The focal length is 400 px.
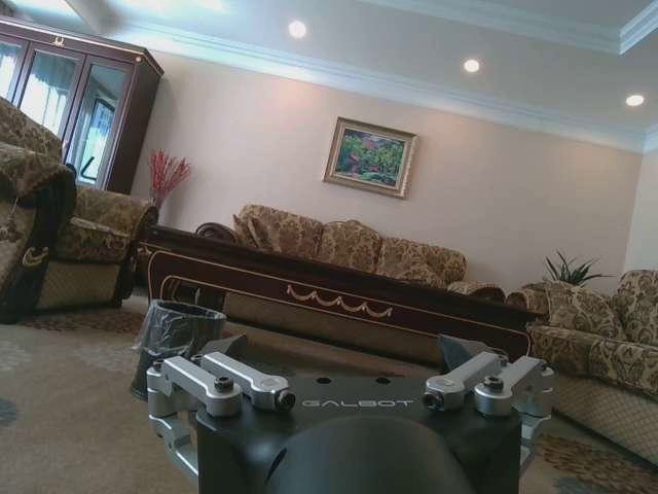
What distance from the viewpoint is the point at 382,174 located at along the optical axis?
12.741ft

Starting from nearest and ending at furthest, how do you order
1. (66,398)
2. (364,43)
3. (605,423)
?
(66,398) → (605,423) → (364,43)

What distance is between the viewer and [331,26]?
11.094 ft

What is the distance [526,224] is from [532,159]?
0.65 meters

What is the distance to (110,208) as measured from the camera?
2.36 m

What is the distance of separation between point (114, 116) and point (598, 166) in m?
4.55

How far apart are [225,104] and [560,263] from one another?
3.59 m

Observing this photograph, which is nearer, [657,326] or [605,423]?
[605,423]

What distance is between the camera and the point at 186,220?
385.9cm

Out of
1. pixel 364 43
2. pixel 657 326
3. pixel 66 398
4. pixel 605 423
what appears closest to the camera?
pixel 66 398

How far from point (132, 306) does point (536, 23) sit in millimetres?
3464

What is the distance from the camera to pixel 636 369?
1579 millimetres

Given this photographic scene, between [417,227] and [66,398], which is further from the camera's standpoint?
[417,227]

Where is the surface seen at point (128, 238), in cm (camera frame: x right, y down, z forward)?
(-108.5, -6.3, 222.4)

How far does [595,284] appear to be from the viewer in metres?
3.74

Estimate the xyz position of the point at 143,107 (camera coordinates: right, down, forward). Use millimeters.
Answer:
(-1698, -1337, 3768)

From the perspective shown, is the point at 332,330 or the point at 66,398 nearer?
the point at 66,398

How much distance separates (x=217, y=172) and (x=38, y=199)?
2.42 m

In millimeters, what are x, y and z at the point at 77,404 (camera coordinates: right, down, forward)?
(-616, 389, 998)

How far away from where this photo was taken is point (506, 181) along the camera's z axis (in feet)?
12.73

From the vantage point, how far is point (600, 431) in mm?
1764

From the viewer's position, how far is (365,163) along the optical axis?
3.89 m

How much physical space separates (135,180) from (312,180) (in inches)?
67.46
